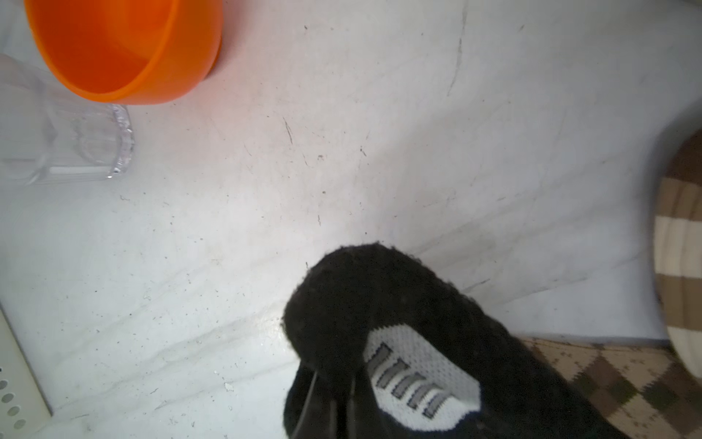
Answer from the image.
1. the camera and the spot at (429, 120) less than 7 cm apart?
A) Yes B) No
B) No
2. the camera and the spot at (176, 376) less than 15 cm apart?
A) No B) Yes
A) No
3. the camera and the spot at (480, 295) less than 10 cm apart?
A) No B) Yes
A) No
